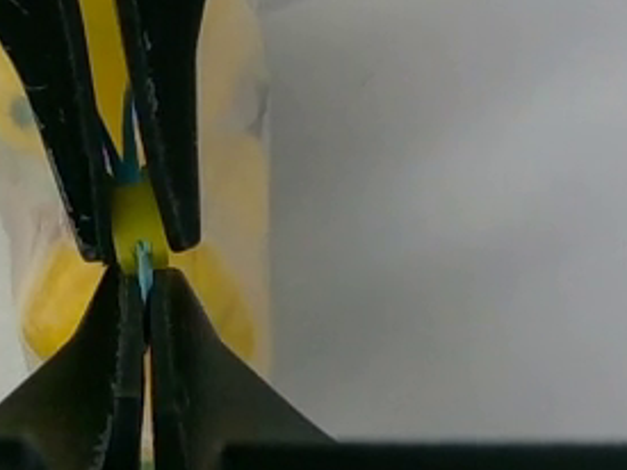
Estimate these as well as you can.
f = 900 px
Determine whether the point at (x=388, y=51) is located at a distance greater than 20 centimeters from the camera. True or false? True.
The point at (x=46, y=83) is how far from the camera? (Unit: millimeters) Somewhere near 110 millimeters.
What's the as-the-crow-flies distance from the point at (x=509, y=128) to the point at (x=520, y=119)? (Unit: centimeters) Just about 0.7 centimeters.
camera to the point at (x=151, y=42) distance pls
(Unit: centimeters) Estimated at 11.0 centimeters.
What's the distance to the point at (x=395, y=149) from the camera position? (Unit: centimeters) About 37.9 centimeters.
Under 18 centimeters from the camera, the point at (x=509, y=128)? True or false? False.
